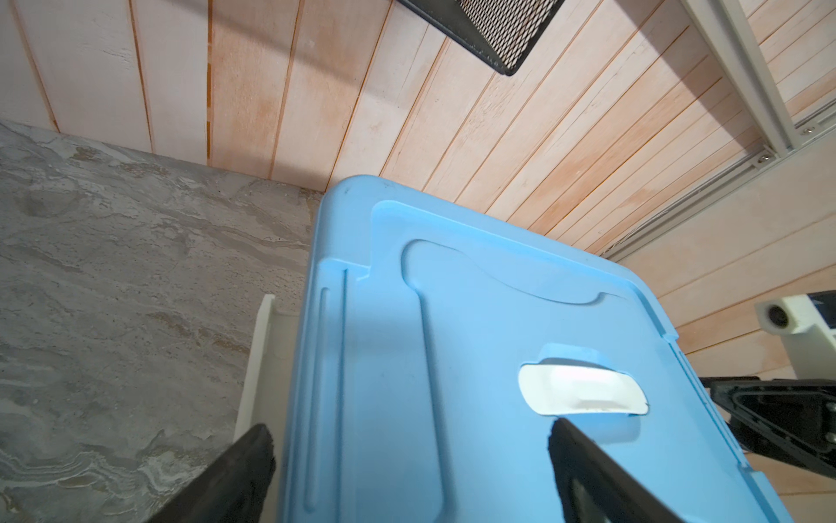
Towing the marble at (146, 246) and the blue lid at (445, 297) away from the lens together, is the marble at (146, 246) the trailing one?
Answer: no
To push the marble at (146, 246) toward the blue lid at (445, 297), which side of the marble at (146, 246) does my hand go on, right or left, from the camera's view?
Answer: left
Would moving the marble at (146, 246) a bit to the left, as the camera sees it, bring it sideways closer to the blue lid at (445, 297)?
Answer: no
